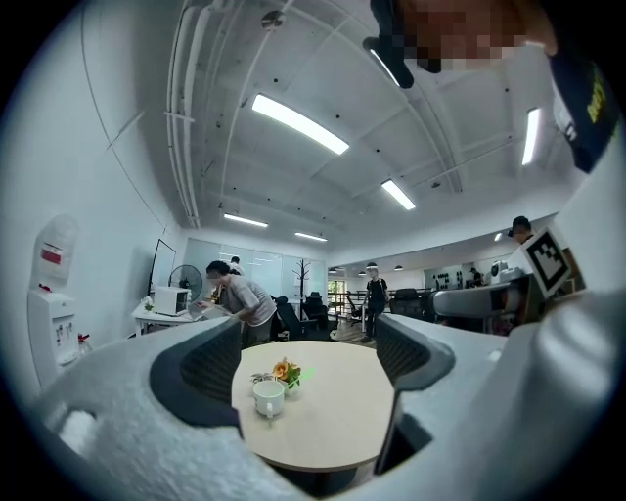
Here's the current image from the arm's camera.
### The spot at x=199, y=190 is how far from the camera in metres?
about 3.3 m

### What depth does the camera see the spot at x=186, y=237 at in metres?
about 3.6 m

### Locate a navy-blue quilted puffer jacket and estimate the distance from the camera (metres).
I don't see a navy-blue quilted puffer jacket.

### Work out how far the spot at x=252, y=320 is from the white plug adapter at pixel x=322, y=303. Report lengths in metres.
I can't find the white plug adapter in this picture.

